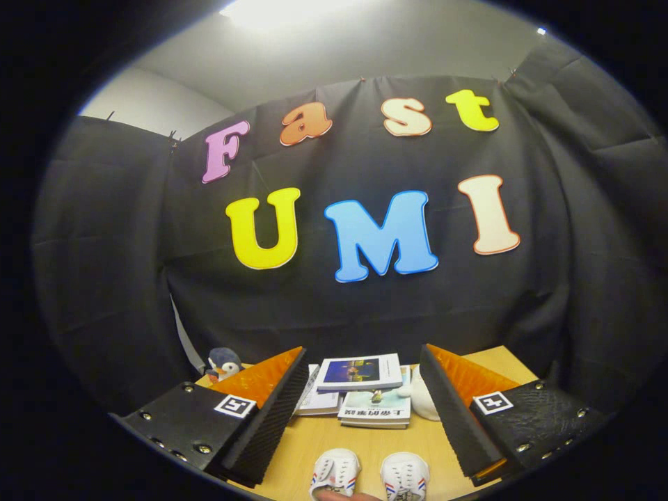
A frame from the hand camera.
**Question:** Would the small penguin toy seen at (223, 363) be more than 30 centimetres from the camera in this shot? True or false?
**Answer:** true

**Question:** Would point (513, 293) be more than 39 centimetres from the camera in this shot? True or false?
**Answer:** true

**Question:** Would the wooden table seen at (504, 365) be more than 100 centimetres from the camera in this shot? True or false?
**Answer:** false

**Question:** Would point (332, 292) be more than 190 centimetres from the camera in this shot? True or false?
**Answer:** false

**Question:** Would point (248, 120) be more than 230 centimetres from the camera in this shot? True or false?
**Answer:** false

